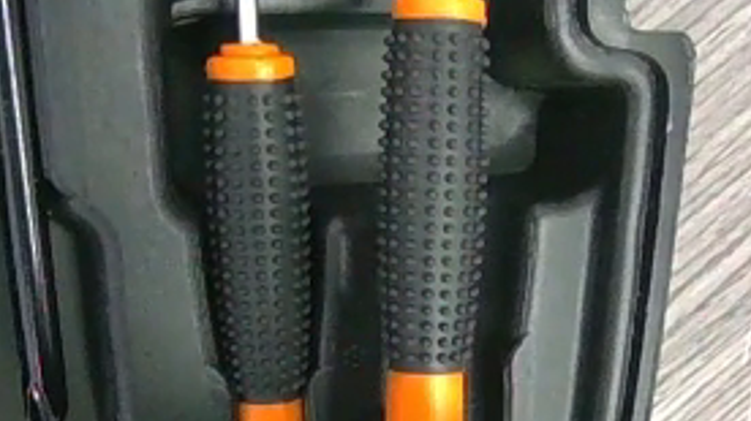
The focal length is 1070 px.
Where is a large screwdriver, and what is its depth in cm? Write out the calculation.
Pixel: (434, 96)
Edges: (382, 160), (485, 160)
Size in pixels = 485 - 382 = 103 px
True size ≈ 1.2 cm
Distance from the camera = focal length * true size / size in pixels = 1070 * 1.2 / 103 = 12.5 cm
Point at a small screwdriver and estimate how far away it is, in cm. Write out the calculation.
Pixel: (257, 164)
Edges: (208, 139), (303, 139)
Size in pixels = 303 - 208 = 95 px
True size ≈ 1.2 cm
Distance from the camera = focal length * true size / size in pixels = 1070 * 1.2 / 95 = 13.5 cm
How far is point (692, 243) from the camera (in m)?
0.192
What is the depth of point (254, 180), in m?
0.132
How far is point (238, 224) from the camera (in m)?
0.133
